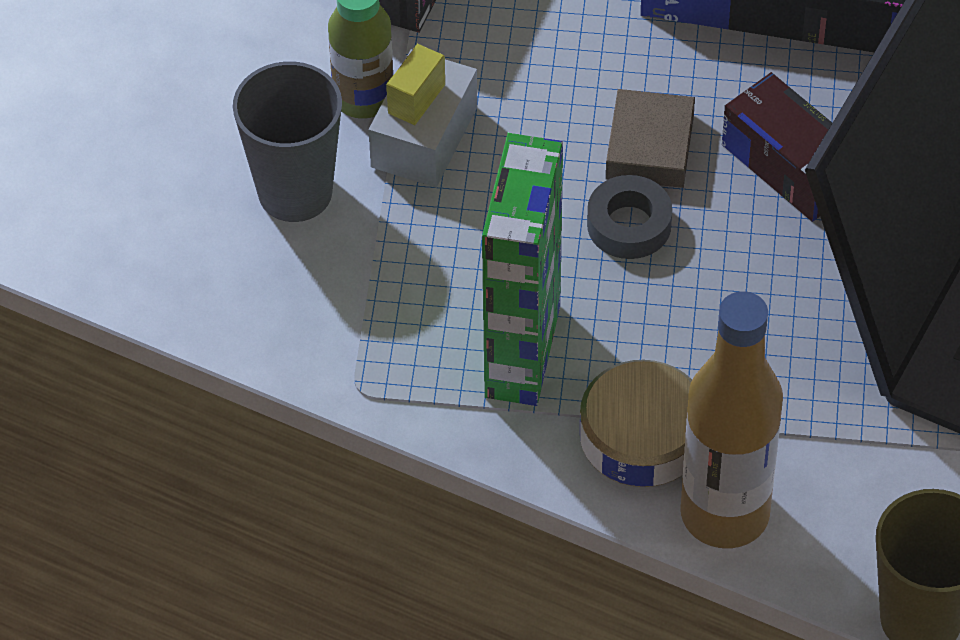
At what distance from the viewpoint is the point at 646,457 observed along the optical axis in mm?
2264

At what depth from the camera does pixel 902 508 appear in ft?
7.142

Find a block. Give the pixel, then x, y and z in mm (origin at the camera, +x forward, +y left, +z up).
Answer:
(430,134), at (2411, 35, 131)

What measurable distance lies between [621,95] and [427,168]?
6.02 inches

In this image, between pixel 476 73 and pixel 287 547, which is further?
pixel 287 547

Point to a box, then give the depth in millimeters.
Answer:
(776, 138), 2401 millimeters

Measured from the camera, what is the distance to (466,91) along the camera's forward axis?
2436 millimetres

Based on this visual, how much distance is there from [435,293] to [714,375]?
30.9 centimetres

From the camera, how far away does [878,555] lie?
215.3 centimetres

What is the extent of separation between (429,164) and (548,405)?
8.17 inches

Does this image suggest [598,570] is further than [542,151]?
Yes

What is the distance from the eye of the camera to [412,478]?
3017 mm

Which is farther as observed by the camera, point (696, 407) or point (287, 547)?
point (287, 547)

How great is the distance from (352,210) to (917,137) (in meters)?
0.413

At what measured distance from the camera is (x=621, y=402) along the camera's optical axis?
2289mm

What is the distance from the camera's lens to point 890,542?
2.192 meters

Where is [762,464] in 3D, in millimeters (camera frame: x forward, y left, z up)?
(2194, -181, -93)

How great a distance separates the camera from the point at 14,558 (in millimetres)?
2973

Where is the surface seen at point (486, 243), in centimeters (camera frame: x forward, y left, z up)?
(218.7, -0.4, 4.9)
